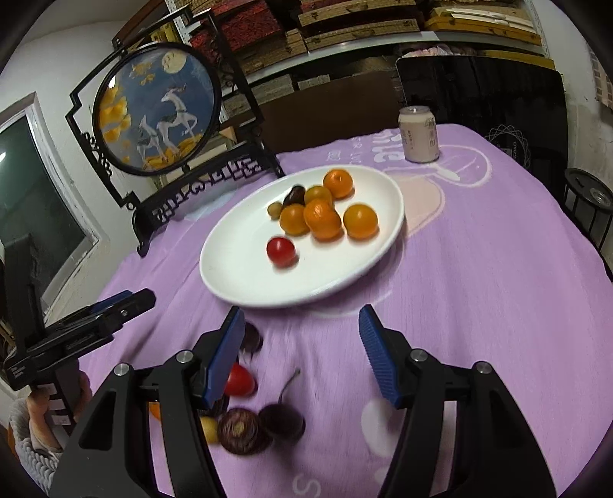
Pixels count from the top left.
how far between the red tomato near (240, 379) and the surface at (244, 359)
Report lengths in centimeters. 3.4
What's the camera depth reading for the stemmed cherry near (282, 420) (centimeters)? 12.1
Depth of the dark round fruit near (240, 431) from the viewer (centimeters)? 12.5
How far is the surface at (482, 260) located from the stemmed cherry near (282, 420) (centimeters)? 20.8
the depth at the red tomato near (240, 379) (centimeters)? 15.8
Judge whether the surface at (203, 289) lies more than 50 cm away from the camera. Write 1 for yes and 0 for no. 0
Next: depth of the surface at (186, 118) minus depth of the surface at (482, 260). Report lengths in centimeters. 22.3
